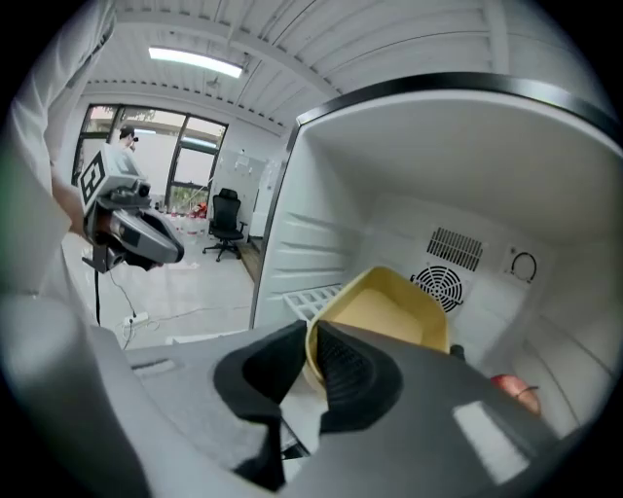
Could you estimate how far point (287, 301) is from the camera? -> I'd say 0.2m.
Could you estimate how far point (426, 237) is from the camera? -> I'd say 0.2m.
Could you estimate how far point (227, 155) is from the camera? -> I'd say 2.3m.
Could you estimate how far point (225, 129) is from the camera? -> I'd say 2.4m.
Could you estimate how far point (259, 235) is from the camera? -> I'd say 3.3m.
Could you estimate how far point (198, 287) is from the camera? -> I'd say 1.5m.
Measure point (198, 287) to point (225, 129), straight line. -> It's about 3.2m.
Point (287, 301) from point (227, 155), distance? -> Just about 3.2m.
